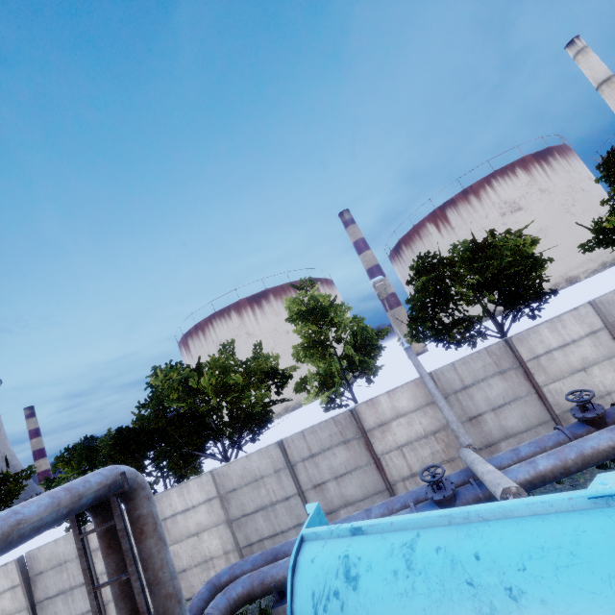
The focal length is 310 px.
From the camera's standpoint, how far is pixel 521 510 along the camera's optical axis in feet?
12.4

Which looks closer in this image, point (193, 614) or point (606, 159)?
point (193, 614)

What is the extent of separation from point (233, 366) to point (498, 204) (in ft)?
261

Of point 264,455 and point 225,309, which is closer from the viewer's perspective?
point 264,455

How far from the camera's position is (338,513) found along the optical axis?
10547 mm

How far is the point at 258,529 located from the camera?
35.7 ft

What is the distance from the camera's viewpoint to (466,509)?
416cm

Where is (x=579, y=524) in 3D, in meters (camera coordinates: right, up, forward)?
(2.95, -2.34, 3.33)

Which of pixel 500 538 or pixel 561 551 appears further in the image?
pixel 500 538

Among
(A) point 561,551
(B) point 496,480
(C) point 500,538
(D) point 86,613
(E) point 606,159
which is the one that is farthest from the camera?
(E) point 606,159

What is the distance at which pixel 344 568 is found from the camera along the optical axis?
457 centimetres

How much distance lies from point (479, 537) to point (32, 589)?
1736 cm

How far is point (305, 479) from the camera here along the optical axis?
10836 millimetres

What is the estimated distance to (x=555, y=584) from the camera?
3.07 metres

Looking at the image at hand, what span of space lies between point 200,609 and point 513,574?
27.7 feet

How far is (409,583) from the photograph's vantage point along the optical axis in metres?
3.88

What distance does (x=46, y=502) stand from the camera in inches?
202

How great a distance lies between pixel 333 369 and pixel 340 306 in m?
3.78

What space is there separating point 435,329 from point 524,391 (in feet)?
21.8

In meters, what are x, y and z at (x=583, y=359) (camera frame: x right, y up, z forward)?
(8.98, -1.70, 10.00)

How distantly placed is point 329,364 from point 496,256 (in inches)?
412

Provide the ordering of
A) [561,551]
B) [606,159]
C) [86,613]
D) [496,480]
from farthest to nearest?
[606,159] > [86,613] > [496,480] > [561,551]

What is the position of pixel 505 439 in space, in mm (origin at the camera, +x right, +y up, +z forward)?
(6488, -4320, 10055)
